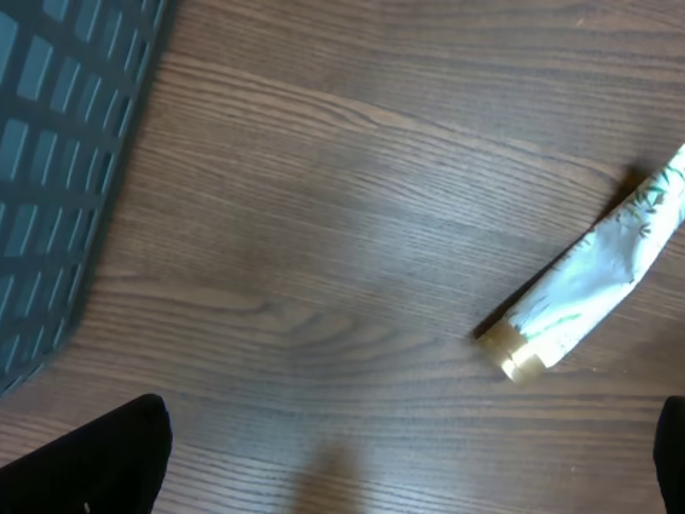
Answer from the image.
Operator: distance gripper fingertips→the grey plastic basket at (53, 59)?
A: 116 millimeters
B: 238 millimeters
Robot: B
Operator: Is the tube at (595, 276) left or right of the robot hand?
A: left
B: right
Robot: B
Operator: How far forward must the end effector still travel before its fingertips come level with the tube at (595, 276)?
A: 436 millimeters
B: 225 millimeters
C: 60 millimeters
D: 116 millimeters
Robot: B
